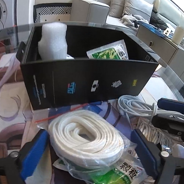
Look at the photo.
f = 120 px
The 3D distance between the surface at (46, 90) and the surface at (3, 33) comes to 40.7 cm.
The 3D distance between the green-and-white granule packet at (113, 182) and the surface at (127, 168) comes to 1.9 cm.
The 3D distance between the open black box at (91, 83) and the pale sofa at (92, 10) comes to 94.2 cm.
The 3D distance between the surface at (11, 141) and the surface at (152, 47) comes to 94.3 cm.
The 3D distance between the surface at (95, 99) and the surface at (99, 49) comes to 8.6 cm.
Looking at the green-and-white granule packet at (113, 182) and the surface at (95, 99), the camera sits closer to the green-and-white granule packet at (113, 182).
